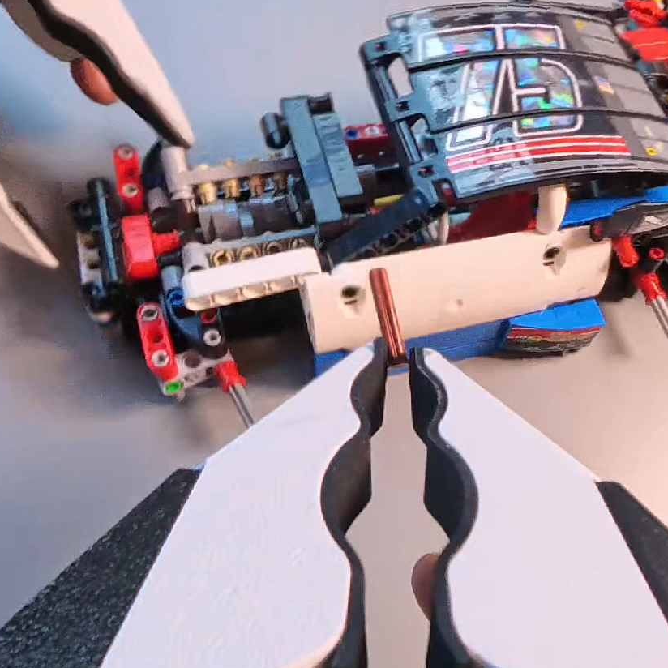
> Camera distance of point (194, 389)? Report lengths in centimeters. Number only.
22.4
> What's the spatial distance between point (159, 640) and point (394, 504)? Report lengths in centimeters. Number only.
14.0
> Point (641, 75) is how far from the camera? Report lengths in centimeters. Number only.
20.6
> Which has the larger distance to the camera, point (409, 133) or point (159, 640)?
point (409, 133)
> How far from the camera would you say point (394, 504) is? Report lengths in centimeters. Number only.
20.3
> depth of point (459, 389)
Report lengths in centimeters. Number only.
11.4
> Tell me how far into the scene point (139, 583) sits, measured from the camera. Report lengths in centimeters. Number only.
7.8
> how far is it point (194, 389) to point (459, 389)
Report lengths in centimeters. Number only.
12.9
